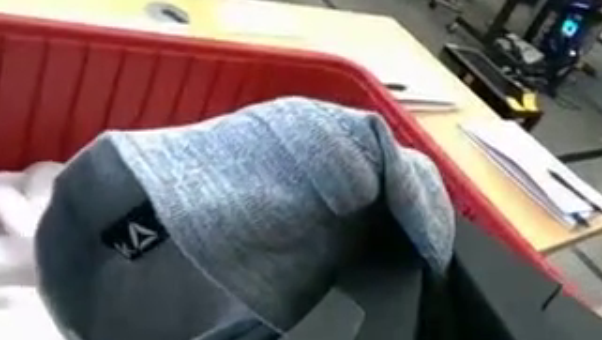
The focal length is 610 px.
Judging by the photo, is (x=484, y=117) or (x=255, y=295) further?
(x=484, y=117)

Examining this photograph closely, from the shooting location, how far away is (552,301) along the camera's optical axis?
6.9 centimetres

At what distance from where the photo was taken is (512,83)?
2534 millimetres

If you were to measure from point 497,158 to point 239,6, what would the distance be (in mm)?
600

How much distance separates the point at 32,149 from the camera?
583mm

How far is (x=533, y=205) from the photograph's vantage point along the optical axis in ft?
3.422

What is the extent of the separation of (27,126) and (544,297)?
568 mm

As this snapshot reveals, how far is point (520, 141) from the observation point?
1.198 m

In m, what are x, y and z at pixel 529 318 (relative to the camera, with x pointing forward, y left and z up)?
(0.065, -0.025, -0.016)

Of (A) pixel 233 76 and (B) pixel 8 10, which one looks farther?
(B) pixel 8 10

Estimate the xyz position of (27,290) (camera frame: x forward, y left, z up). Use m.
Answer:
(0.465, 0.194, -0.085)

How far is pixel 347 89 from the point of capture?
67.8 centimetres

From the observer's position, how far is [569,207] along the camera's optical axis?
41.44 inches

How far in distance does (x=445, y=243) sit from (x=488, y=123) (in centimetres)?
120.9

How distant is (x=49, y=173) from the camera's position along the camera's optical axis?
0.554 m

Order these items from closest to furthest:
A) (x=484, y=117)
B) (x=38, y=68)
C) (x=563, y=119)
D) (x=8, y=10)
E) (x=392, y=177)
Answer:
(x=392, y=177)
(x=38, y=68)
(x=8, y=10)
(x=484, y=117)
(x=563, y=119)

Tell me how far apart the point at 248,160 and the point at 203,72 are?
533 mm

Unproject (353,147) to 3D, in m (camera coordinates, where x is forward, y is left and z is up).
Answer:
(0.092, -0.008, 0.003)

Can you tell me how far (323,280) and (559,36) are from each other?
15.154 feet

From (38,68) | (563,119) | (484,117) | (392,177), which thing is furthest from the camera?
(563,119)

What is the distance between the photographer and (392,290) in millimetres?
74

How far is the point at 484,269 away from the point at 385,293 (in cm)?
1.5

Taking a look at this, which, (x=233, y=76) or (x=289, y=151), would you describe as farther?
(x=233, y=76)
